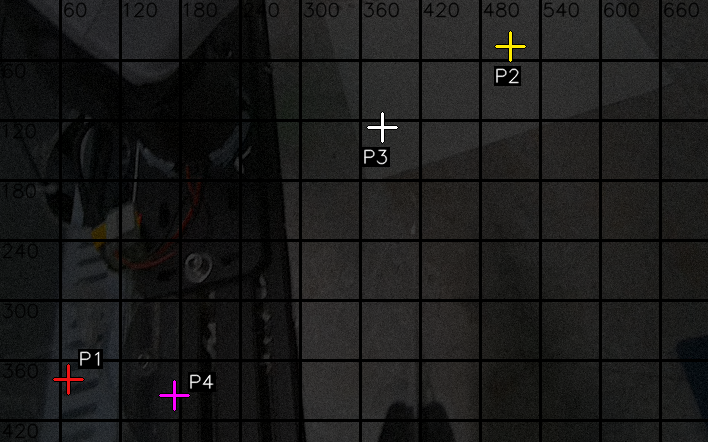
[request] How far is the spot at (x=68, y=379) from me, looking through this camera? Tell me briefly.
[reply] Roughly 296mm.
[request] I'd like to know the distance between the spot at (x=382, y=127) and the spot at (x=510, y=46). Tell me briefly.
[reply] About 109mm, straight-line.
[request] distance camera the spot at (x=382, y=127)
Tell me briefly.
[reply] Maybe 325mm.
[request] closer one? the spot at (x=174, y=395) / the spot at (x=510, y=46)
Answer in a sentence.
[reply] The closer one is the spot at (x=174, y=395).
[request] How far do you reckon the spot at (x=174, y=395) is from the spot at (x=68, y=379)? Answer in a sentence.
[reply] I'd say 61mm.
